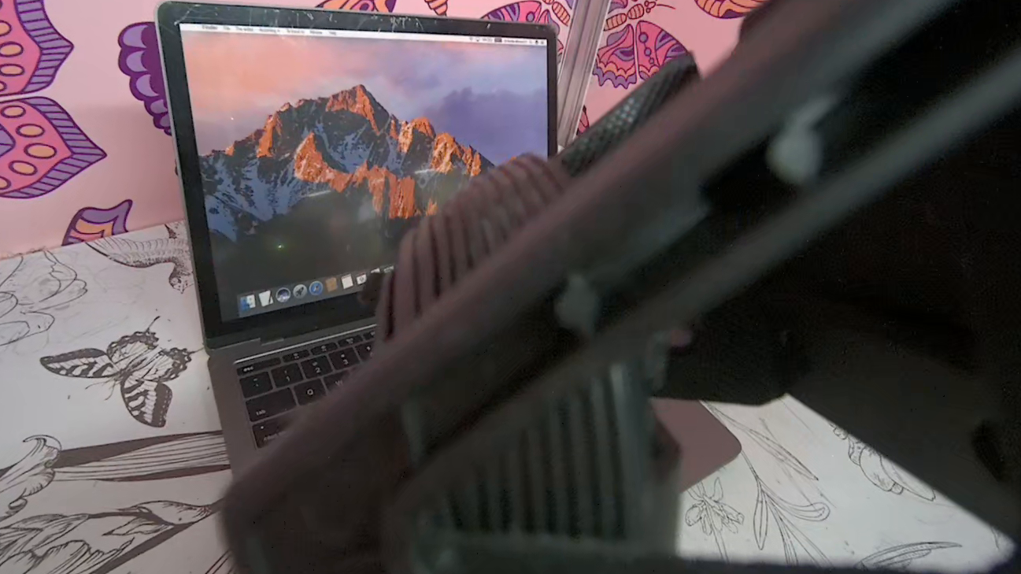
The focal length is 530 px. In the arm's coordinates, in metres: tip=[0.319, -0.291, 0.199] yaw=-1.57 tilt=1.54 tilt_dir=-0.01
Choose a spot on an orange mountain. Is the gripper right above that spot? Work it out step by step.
Orange mountain: pixel (353, 160)
Where the gripper would land: below the picture
Error right in the picture: about -0.090 m
Error up in the picture: about 0.295 m
Picture right, in the arm's axes = (cos(yaw), sin(yaw)) = (cos(-1.57), sin(-1.57)) = (0.001, -1.000)
Picture up, in the arm's axes = (-sin(yaw), cos(yaw)) = (1.000, 0.001)
Move = error right * picture right + error up * picture up = -0.090 * (0.001, -1.000) + 0.295 * (1.000, 0.001) = (0.295, 0.090) m
New position = tip + move = (0.319, -0.291) + (0.295, 0.090) = (0.614, -0.201) m
Length of the move = sqrt(0.295^2 + 0.090^2) = 0.308 m
Lined up (within 0.02 m)? 0.308 >= 0.02, so no
